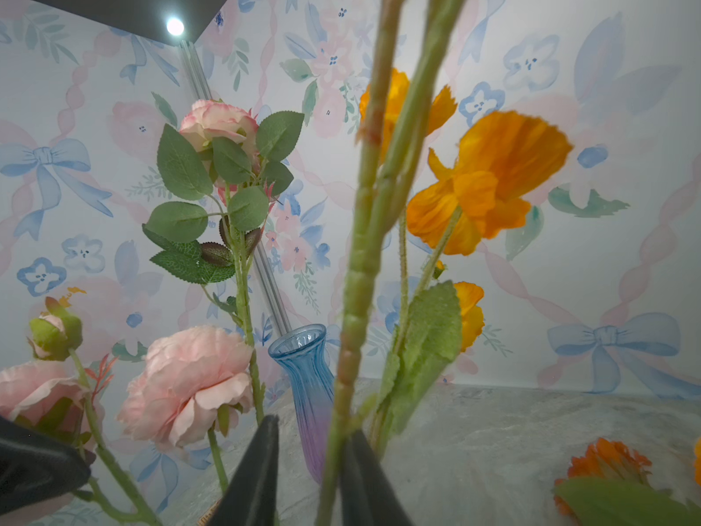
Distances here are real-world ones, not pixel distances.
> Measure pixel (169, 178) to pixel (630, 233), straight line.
58.8cm
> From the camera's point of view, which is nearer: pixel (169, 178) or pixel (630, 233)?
pixel (169, 178)
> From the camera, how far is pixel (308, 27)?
62.3cm
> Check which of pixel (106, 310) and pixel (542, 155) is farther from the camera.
pixel (106, 310)
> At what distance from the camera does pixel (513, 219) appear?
12.2cm
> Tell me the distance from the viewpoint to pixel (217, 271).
21.9cm
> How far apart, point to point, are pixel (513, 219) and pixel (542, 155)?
2.2cm
